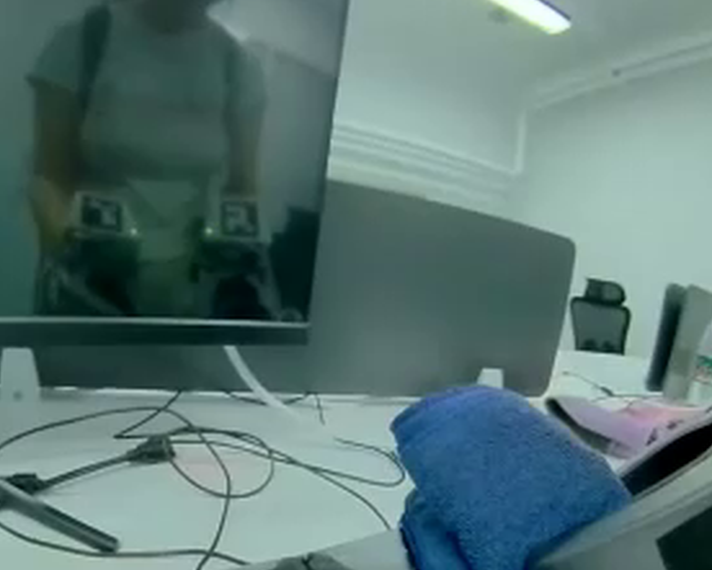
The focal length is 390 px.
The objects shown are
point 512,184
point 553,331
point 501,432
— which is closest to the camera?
point 501,432

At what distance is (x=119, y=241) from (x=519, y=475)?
0.760 feet

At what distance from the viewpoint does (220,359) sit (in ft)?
1.268

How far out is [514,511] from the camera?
0.407 feet

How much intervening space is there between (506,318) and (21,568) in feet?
1.789

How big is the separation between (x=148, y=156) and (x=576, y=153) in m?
3.750

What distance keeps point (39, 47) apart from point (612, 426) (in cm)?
60.7

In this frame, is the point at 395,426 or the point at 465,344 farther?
the point at 465,344

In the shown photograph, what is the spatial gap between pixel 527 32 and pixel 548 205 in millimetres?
1469

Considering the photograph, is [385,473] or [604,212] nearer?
[385,473]

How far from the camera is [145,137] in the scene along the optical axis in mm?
206

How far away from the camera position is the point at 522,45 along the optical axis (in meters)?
3.173

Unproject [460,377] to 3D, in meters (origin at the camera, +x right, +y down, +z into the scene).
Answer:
(0.137, 0.117, 0.494)

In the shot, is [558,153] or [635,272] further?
[558,153]

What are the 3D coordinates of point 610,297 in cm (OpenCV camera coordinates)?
(174.4, 3.1, 252.9)

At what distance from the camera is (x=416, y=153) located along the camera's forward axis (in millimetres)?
3395

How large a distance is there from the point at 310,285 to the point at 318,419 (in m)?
0.163

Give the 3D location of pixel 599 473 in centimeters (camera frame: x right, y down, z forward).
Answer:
(9.3, 6.5, 12.5)

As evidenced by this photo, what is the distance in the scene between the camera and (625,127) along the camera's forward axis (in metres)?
2.778

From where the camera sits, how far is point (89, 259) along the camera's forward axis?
192mm

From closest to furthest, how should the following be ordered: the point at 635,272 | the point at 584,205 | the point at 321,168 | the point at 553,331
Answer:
the point at 321,168, the point at 553,331, the point at 635,272, the point at 584,205

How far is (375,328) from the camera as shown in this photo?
442 millimetres

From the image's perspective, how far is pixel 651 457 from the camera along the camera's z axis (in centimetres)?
14.9
